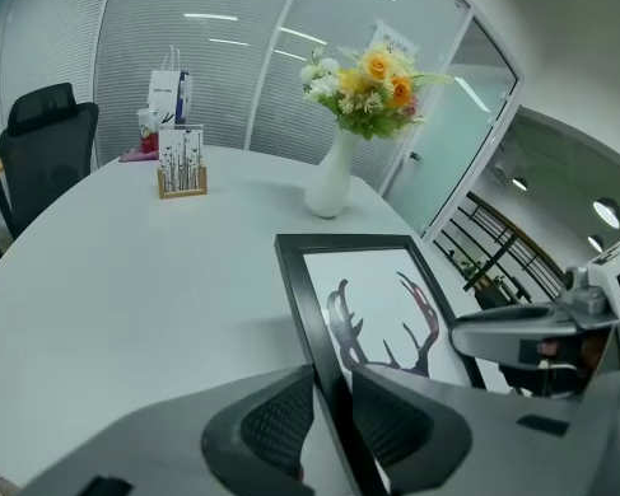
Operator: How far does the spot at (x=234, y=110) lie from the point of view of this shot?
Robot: ~0.992 m
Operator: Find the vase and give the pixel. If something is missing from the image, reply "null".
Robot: (x=332, y=177)
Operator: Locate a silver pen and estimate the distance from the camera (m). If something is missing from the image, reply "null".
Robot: null
